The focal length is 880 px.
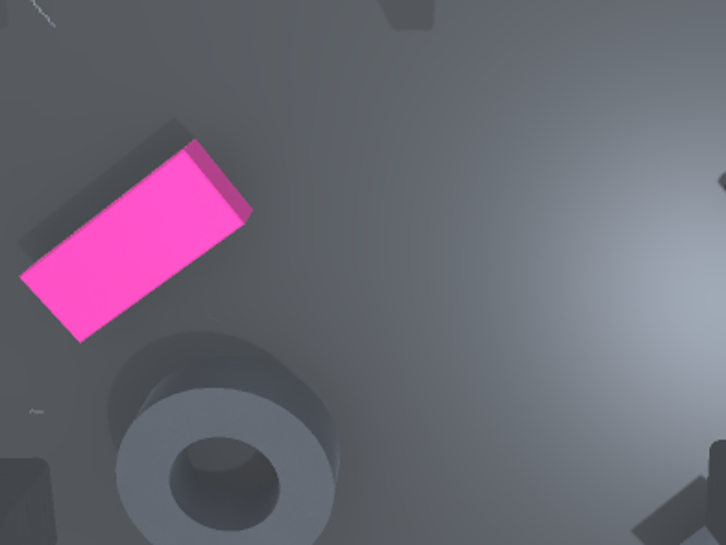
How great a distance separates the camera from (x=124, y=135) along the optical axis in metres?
0.234

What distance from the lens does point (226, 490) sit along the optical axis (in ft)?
0.898

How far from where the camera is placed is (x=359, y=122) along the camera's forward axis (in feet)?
0.750

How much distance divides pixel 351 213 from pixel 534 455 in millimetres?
92

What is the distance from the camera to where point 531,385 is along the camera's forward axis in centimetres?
25.3

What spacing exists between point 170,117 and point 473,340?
0.104 m

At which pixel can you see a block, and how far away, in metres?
(137, 242), 0.231 metres

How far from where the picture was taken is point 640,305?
0.242m

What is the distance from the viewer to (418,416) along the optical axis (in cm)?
26.0

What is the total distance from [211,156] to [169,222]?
22 millimetres

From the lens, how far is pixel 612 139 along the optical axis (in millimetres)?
226

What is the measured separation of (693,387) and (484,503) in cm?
7.1

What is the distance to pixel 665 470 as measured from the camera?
261mm

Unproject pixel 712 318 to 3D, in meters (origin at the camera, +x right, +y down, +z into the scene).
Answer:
(0.096, 0.013, 0.242)

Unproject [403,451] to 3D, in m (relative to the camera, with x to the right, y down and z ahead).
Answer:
(0.012, 0.054, 0.264)
